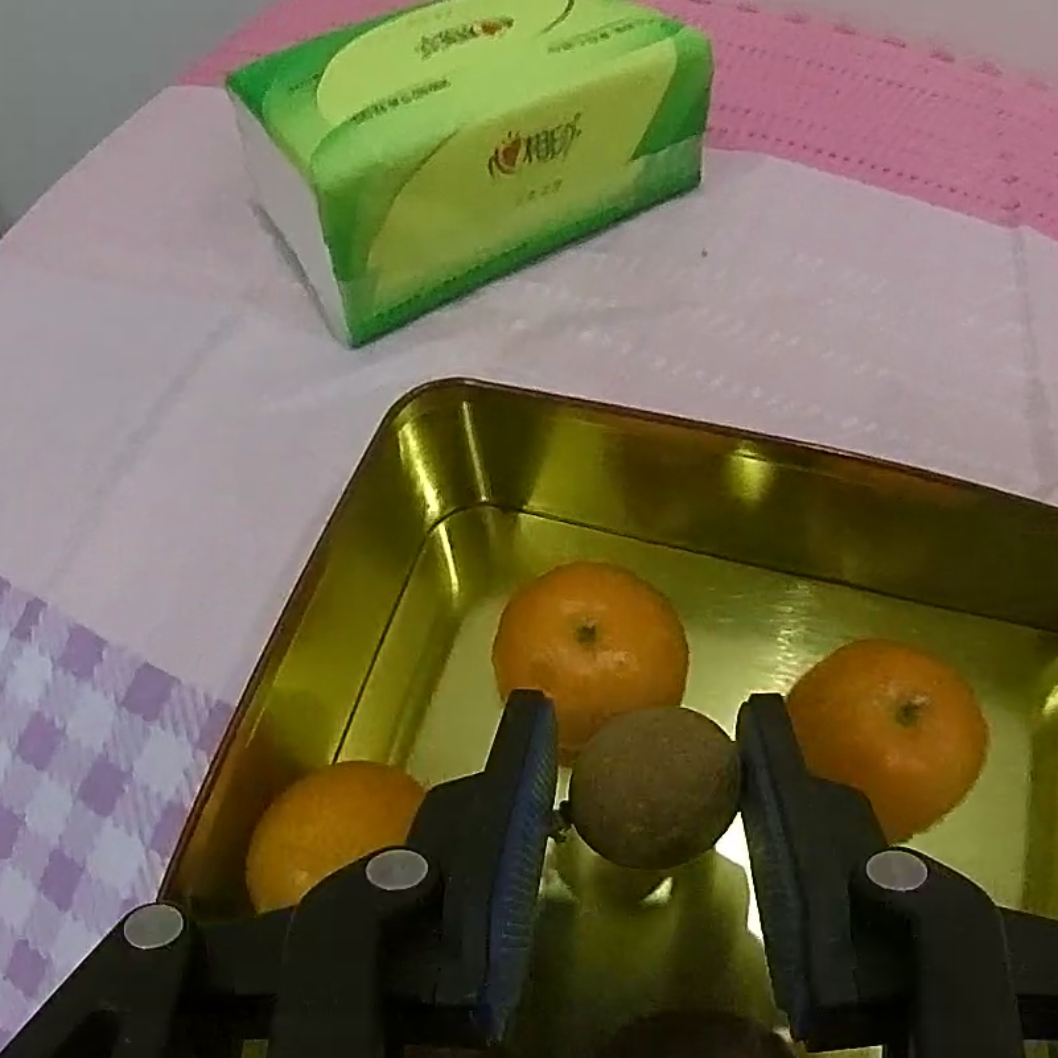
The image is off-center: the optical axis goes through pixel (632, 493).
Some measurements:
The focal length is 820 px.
Can you work out the 3D position of the green tissue pack relative to the camera? Please use x right, y down, z forward and give the numbers in cm.
(-4.5, -9.6, 20.1)
